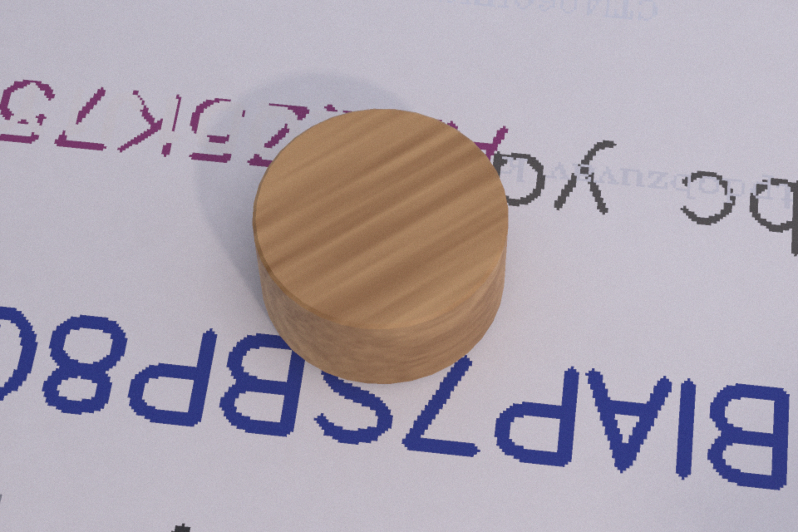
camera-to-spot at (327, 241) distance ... 429 mm.
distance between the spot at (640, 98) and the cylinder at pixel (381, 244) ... 87 mm.
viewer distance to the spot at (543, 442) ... 436 mm.
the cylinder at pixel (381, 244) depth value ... 429 mm.
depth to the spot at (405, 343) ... 427 mm.
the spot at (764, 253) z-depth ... 459 mm.
